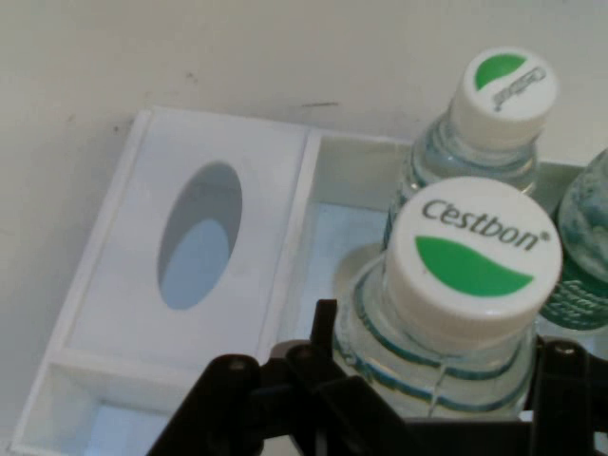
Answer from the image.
From the viewpoint of this shot, is the spot at pixel (167,217) under 100 millimetres away? Return a boolean.
False
The spot at pixel (354,218) vs the spot at pixel (252,406): is the first one farther from the camera? Return a boolean.
True
Can you estimate how far the spot at pixel (167,217) is from the spot at pixel (252,406)? Use a full sentence.
From the spot at pixel (252,406) to the spot at pixel (167,217) it is 198 millimetres.
Where along the depth axis is the spot at pixel (213,376), counting from the camera? Use a full sentence.
Measured from the camera, the spot at pixel (213,376) is 129 millimetres away.
i need the depth for the spot at pixel (130,139)
Use a full sentence.
The distance between the camera and the spot at pixel (130,139) comes out to 328 millimetres.
